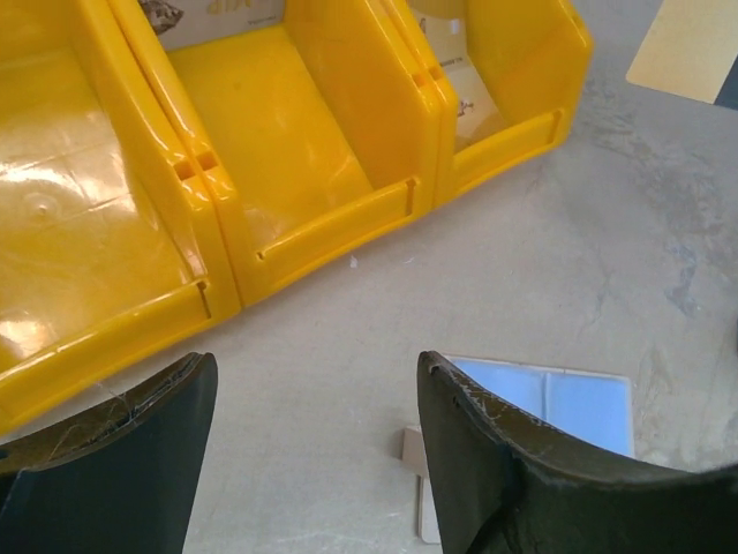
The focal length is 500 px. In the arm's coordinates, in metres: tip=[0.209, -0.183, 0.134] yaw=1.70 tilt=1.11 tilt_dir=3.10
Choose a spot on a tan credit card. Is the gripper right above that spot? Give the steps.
Tan credit card: at (722, 45)
Going straight down, the gripper lands at: (246, 384)
Gap right in the picture ≈ 0.160 m
Gap up in the picture ≈ 0.130 m
Picture right, in the arm's axes = (cos(yaw), sin(yaw)) = (cos(1.70), sin(1.70)) = (-0.129, 0.992)
Picture up, in the arm's axes = (-sin(yaw), cos(yaw)) = (-0.992, -0.129)
Move = gap right × picture right + gap up × picture up = 0.160 × (-0.129, 0.992) + 0.130 × (-0.992, -0.129) = (-0.150, 0.142) m
Target = tip + move = (0.209, -0.183) + (-0.150, 0.142) = (0.059, -0.041) m
Distance to move = √((-0.150)² + 0.142²) = 0.207 m
Lined up (within 0.02 m)? 0.207 ≥ 0.02, so no
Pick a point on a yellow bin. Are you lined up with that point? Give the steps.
Yellow bin: at (36, 256)
Going straight down, the gripper lands at: (246, 384)
Gap right in the picture ≈ -0.106 m
Gap up in the picture ≈ 0.057 m
Picture right, in the arm's axes = (cos(yaw), sin(yaw)) = (cos(1.70), sin(1.70)) = (-0.129, 0.992)
Picture up, in the arm's axes = (-sin(yaw), cos(yaw)) = (-0.992, -0.129)
Move = gap right × picture right + gap up × picture up = -0.106 × (-0.129, 0.992) + 0.057 × (-0.992, -0.129) = (-0.043, -0.113) m
Target = tip + move = (0.209, -0.183) + (-0.043, -0.113) = (0.166, -0.296) m
Distance to move = √((-0.043)² + (-0.113)²) = 0.121 m
Lined up (within 0.02 m)? 0.121 ≥ 0.02, so no
